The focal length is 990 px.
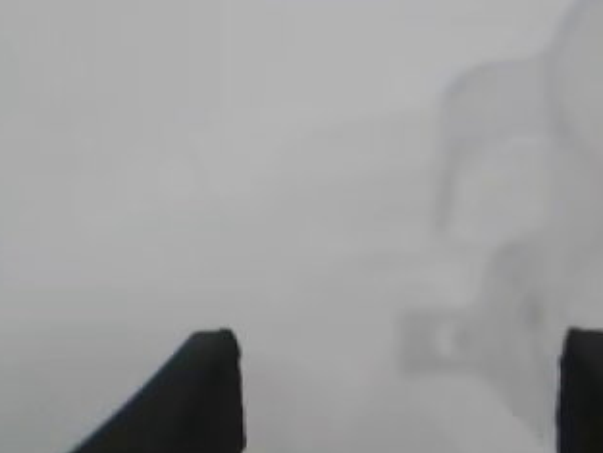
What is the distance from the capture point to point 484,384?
209 millimetres

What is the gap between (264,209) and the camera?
0.815ft

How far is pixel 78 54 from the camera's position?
29.6 centimetres

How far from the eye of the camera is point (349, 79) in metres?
0.278

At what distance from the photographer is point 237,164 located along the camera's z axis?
26.0 centimetres

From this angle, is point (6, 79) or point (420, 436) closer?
point (420, 436)

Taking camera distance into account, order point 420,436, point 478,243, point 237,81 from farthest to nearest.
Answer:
1. point 237,81
2. point 478,243
3. point 420,436

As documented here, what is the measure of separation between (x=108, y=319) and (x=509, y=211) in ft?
0.319

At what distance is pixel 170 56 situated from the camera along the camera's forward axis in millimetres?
292

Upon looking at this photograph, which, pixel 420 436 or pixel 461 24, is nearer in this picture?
pixel 420 436

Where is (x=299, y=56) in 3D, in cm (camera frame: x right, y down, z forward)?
(-0.1, -4.9, 28.7)

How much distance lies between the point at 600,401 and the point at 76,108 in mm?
209

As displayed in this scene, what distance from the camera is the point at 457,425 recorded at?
0.204 metres

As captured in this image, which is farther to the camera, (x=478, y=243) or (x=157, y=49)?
(x=157, y=49)

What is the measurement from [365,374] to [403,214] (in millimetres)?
46

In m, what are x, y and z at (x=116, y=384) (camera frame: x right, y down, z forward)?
(-0.039, 0.033, 0.219)

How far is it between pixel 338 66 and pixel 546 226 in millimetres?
81

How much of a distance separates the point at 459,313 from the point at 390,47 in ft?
0.318

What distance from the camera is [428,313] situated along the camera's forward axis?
0.223 m

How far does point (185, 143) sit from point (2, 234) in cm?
5.0

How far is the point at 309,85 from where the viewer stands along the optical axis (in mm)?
278

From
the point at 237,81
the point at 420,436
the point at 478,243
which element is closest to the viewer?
the point at 420,436

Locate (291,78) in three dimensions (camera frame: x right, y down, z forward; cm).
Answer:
(-0.3, -4.2, 28.1)
